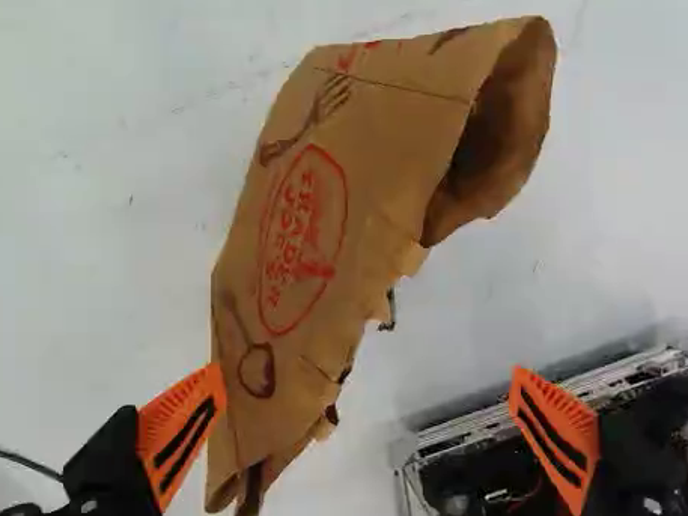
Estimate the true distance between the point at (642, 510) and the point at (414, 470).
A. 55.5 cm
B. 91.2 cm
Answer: A
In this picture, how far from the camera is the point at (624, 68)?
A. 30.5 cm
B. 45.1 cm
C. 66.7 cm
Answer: B
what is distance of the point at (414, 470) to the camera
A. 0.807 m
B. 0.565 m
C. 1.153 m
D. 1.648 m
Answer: B
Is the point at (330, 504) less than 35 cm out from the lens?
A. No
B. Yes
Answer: A
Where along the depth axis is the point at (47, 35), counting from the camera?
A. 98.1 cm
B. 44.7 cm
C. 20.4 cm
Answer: B
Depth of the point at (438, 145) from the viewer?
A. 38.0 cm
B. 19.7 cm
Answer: B
